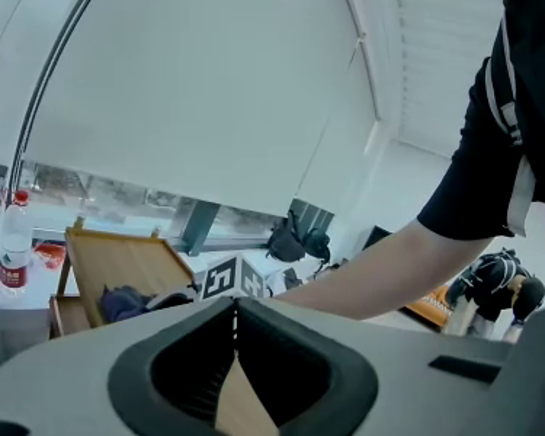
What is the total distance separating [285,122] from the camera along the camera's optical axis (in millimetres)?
1366

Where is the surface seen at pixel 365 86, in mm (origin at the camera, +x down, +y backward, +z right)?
(-1618, -2455, 1246)

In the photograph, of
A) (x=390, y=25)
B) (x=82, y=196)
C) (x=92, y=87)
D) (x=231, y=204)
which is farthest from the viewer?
(x=390, y=25)

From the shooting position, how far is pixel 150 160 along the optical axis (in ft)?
2.39

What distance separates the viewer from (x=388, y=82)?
2.62m

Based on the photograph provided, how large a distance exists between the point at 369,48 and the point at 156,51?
7.951 feet

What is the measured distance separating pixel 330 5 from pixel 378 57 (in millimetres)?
1253

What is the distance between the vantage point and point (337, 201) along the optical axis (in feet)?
11.04

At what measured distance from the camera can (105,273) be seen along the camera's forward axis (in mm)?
370

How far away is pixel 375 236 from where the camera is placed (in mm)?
4003

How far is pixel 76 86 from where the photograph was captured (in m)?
0.40

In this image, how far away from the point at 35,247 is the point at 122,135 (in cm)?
53.4

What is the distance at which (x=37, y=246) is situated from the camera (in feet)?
1.70

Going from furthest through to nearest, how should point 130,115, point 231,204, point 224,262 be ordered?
point 231,204 > point 130,115 > point 224,262

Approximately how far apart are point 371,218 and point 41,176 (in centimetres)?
446.0

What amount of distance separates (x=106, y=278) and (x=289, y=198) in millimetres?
1626

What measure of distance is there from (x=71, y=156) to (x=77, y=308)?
1.523 feet

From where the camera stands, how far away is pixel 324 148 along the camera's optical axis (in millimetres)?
2093

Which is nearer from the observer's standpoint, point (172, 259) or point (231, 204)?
point (172, 259)

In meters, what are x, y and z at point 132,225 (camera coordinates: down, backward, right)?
(0.064, -1.100, -0.795)

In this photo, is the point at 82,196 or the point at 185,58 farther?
the point at 82,196

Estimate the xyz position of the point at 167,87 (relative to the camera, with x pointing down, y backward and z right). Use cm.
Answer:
(-47.4, -64.6, -36.9)

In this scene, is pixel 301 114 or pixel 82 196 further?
pixel 301 114
